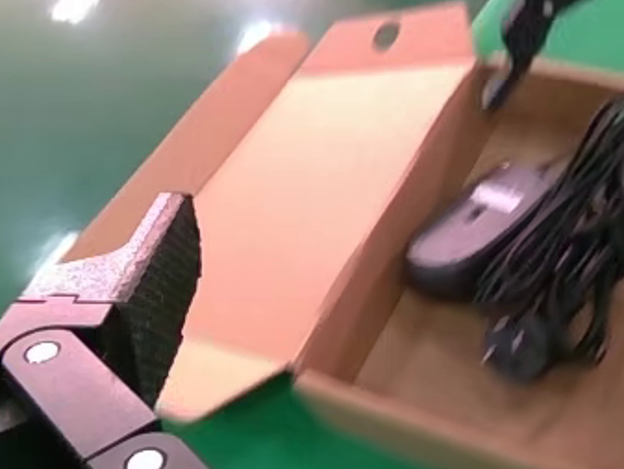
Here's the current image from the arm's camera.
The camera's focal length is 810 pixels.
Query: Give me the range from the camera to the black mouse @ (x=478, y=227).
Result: around 42.1 cm
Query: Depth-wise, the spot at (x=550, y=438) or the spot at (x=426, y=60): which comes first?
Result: the spot at (x=550, y=438)
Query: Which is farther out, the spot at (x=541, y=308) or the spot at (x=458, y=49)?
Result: the spot at (x=458, y=49)
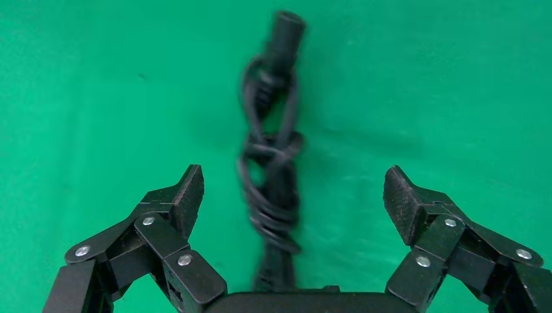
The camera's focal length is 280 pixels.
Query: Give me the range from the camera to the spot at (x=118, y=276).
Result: around 9.7 cm
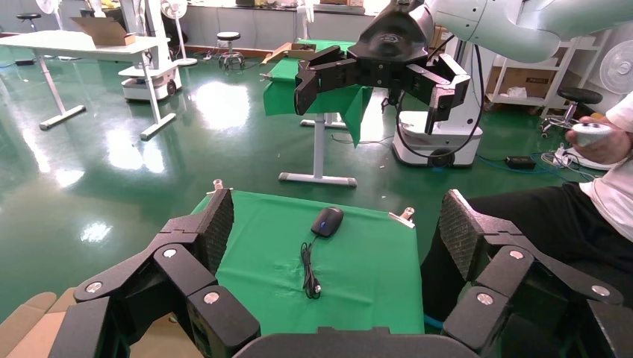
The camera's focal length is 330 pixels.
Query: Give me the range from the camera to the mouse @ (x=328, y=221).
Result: around 80.3 cm
